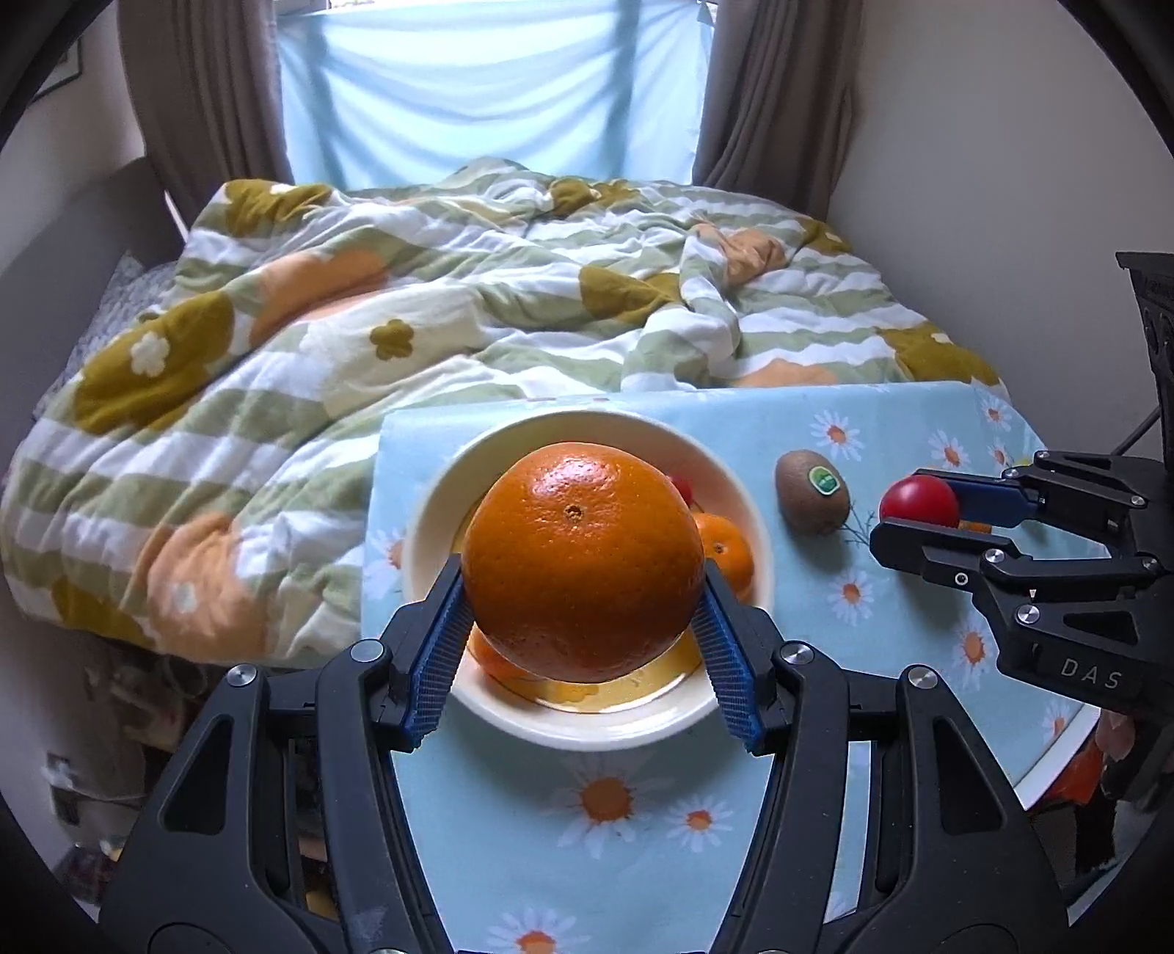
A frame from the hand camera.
(1) If I tell someone to run a cable straight from the camera to one object, which needs more cable, the large round orange at column 580, row 555 or the cherry tomato at column 923, row 498?
Solution: The cherry tomato
(2) If a fog effect that thickens with distance were added to this image, which of the cherry tomato at column 923, row 498 or the large round orange at column 580, row 555 would stay more clearly visible?
Solution: The large round orange
(3) If someone said the large round orange at column 580, row 555 is to the right of the cherry tomato at column 923, row 498 in this photo, would they be wrong?
Solution: Yes
